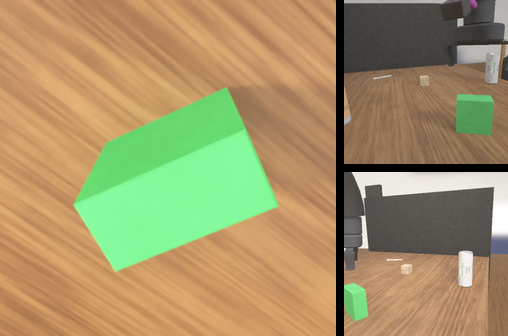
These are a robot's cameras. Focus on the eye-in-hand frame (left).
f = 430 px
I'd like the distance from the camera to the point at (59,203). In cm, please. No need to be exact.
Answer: 26 cm from the camera.
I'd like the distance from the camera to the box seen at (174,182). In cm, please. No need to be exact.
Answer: 17 cm from the camera.
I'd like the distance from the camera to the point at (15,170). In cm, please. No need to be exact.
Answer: 25 cm from the camera.
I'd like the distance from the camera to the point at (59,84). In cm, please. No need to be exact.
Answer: 23 cm from the camera.
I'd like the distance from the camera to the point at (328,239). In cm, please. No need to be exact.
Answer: 26 cm from the camera.
